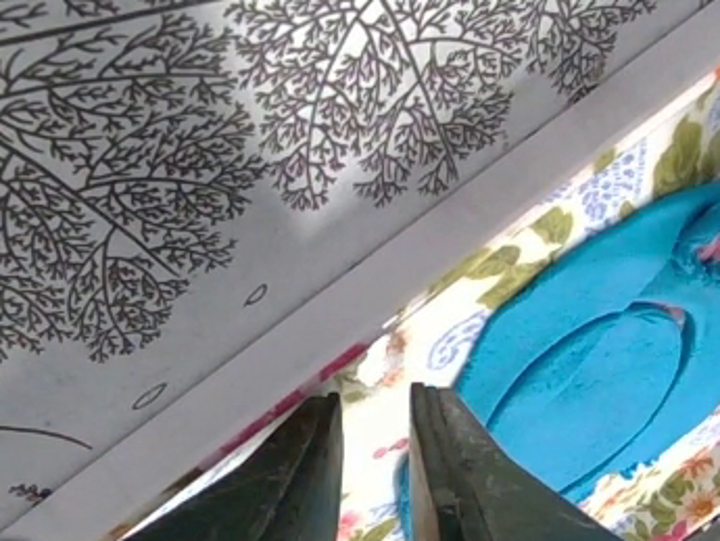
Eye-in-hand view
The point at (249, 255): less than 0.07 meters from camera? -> no
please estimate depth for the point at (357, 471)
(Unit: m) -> Roughly 0.171 meters.
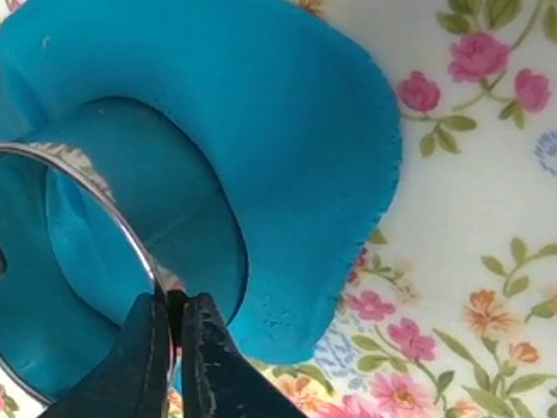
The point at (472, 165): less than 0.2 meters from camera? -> yes
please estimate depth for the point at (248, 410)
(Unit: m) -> Roughly 0.086 meters.
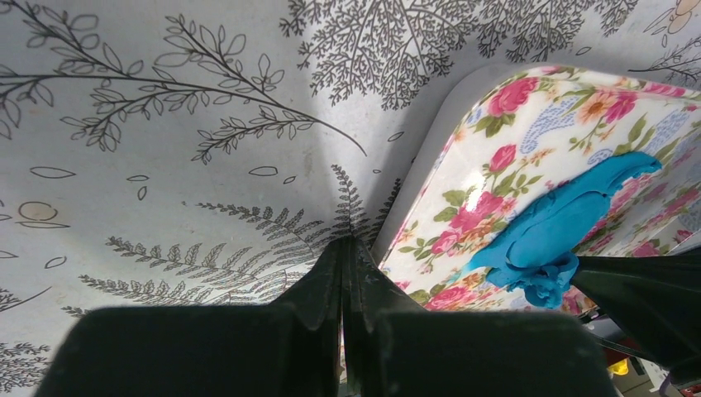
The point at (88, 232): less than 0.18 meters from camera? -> yes
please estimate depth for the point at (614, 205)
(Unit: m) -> Roughly 0.215 meters.
